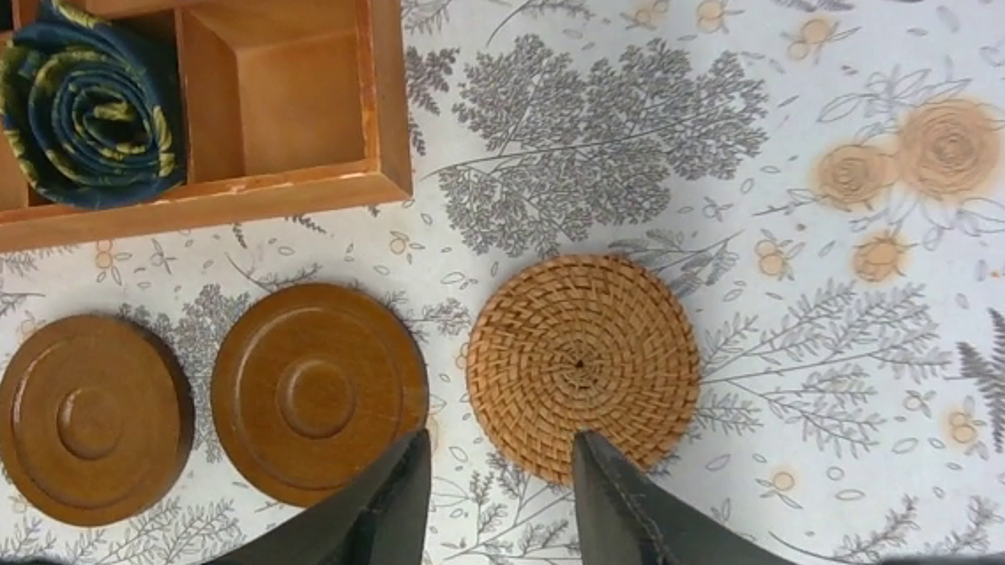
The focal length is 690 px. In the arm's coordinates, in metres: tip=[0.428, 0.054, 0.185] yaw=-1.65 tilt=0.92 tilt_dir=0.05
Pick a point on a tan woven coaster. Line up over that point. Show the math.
Tan woven coaster: at (581, 346)
Going straight down, the gripper lands at: (566, 412)
Gap right in the picture ≈ 0.007 m
Gap up in the picture ≈ 0.030 m
Picture right, in the arm's axes = (cos(yaw), sin(yaw)) = (cos(-1.65), sin(-1.65)) = (-0.079, -0.997)
Picture up, in the arm's axes = (-sin(yaw), cos(yaw)) = (0.997, -0.079)
Move = gap right · picture right + gap up · picture up = 0.007 · (-0.079, -0.997) + 0.030 · (0.997, -0.079) = (0.029, -0.009) m
Target = tip + move = (0.428, 0.054) + (0.029, -0.009) = (0.457, 0.045) m
Length of the move = √(0.029² + (-0.009)²) = 0.030 m
Already lined up (within 0.02 m)? 0.030 ≥ 0.02, so no
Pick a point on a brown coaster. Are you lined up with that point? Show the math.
Brown coaster: at (318, 378)
Going straight down, the gripper lands at: (566, 412)
Gap right in the picture ≈ -0.122 m
Gap up in the picture ≈ 0.015 m
Picture right, in the arm's axes = (cos(yaw), sin(yaw)) = (cos(-1.65), sin(-1.65)) = (-0.079, -0.997)
Picture up, in the arm's axes = (-sin(yaw), cos(yaw)) = (0.997, -0.079)
Move = gap right · picture right + gap up · picture up = -0.122 · (-0.079, -0.997) + 0.015 · (0.997, -0.079) = (0.025, 0.120) m
Target = tip + move = (0.428, 0.054) + (0.025, 0.120) = (0.453, 0.174) m
Length of the move = √(0.025² + 0.120²) = 0.123 m
Lined up (within 0.02 m)? 0.123 ≥ 0.02, so no
